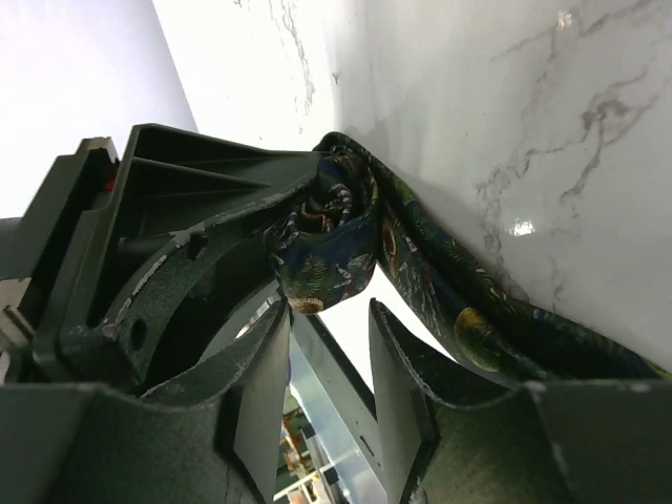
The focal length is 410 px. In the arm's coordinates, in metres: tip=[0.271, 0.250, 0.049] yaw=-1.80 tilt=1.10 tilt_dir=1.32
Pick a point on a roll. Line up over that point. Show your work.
Roll: at (324, 247)
Going straight down, the gripper lands at: (397, 280)
Gap right in the picture ≈ -0.014 m
Gap up in the picture ≈ 0.016 m
Picture right, in the arm's axes = (cos(yaw), sin(yaw)) = (cos(-1.80), sin(-1.80)) = (-0.227, -0.974)
Picture up, in the arm's axes = (-sin(yaw), cos(yaw)) = (0.974, -0.227)
Move = gap right * picture right + gap up * picture up = -0.014 * (-0.227, -0.974) + 0.016 * (0.974, -0.227) = (0.019, 0.010) m
Goal = tip + move = (0.271, 0.250) + (0.019, 0.010) = (0.290, 0.260) m
Distance to move = sqrt(0.019^2 + 0.010^2) = 0.021 m
Already lined up (within 0.02 m)? 0.021 >= 0.02, so no
